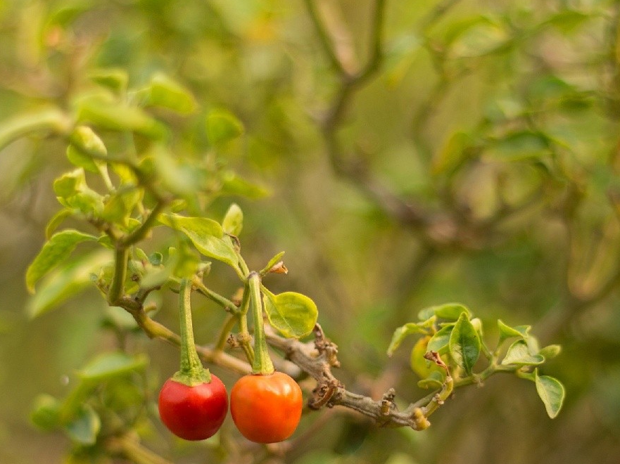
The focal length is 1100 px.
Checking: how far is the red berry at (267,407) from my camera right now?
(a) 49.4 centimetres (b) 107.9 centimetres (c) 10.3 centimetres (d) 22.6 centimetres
d

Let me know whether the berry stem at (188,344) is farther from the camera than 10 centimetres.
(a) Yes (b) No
a

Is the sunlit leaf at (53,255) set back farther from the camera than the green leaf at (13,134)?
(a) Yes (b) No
a

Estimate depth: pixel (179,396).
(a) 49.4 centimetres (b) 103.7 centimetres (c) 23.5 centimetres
c

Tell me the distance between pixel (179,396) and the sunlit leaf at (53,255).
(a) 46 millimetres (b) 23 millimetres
a

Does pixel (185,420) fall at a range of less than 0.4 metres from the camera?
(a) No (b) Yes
b

